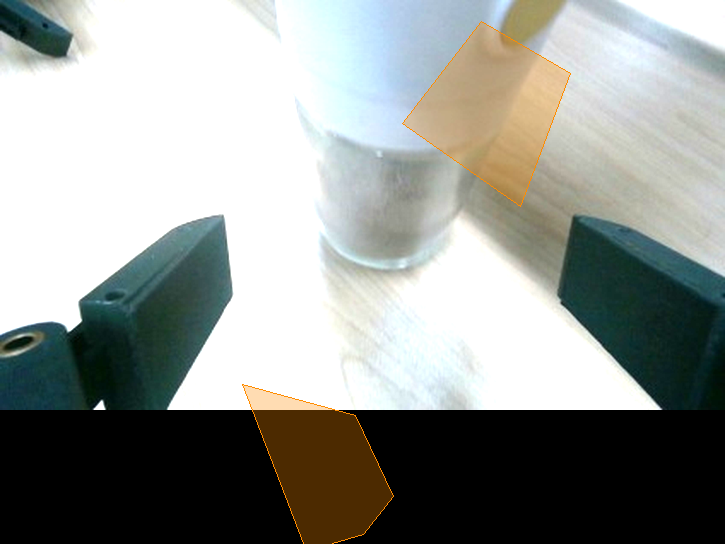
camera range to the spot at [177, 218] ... 6.1 in.
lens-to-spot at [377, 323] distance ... 5.3 in.
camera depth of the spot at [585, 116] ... 7.5 in.
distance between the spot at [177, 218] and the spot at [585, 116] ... 8.0 in.
